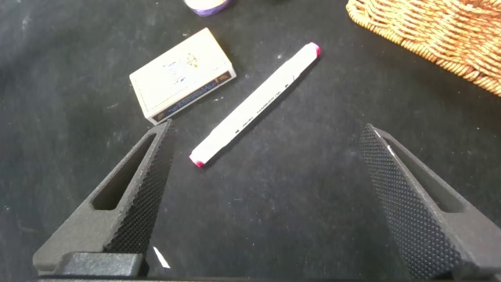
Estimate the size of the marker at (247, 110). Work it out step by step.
Real size ≈ 15.0 cm
Endpoints: (193, 162), (317, 45)
Apparent size = sqrt((317 - 193)^2 + (162 - 45)^2) = 170 px
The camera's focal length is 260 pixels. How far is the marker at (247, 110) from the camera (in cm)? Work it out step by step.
Depth = focal length * real size / apparent size = 260 * 15.0 / 170 = 22.9 cm
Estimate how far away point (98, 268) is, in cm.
6.2
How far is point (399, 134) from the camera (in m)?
0.193
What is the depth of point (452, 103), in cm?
19.2
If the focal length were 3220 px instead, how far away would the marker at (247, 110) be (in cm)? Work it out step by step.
Depth = focal length * real size / apparent size = 3220 * 15.0 / 170 = 284.1 cm
